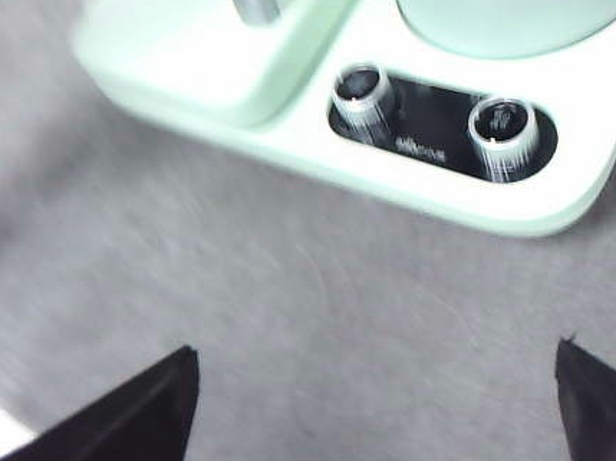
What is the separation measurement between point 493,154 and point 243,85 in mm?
150

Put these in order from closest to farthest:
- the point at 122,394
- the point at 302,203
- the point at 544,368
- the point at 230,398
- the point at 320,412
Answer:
the point at 122,394
the point at 544,368
the point at 320,412
the point at 230,398
the point at 302,203

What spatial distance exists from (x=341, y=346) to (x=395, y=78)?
6.19 inches

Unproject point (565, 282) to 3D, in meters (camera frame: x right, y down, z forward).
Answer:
(0.137, 0.028, 0.336)

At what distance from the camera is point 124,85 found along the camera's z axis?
43.0 cm

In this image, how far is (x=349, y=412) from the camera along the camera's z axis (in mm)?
350

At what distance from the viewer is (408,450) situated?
1.081 feet

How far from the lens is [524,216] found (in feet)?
0.99

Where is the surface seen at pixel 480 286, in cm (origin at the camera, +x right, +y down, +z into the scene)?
(9.6, 3.1, 35.3)

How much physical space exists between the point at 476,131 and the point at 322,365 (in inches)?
6.16

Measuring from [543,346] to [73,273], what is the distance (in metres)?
0.32

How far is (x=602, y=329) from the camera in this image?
31.8 cm

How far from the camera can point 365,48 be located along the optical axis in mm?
391

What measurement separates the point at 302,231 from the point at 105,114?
0.22 meters

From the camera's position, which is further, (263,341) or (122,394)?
(263,341)

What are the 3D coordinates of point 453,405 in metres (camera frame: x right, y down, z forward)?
(0.075, 0.090, 0.330)

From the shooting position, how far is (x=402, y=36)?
38.4 cm

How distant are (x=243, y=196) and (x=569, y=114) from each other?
222 mm

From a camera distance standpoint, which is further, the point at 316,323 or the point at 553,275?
the point at 316,323

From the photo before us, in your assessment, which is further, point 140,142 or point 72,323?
point 140,142

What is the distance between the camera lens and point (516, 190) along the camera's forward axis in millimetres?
310

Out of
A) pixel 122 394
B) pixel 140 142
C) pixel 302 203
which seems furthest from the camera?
pixel 140 142

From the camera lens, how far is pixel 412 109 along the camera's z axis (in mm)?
354
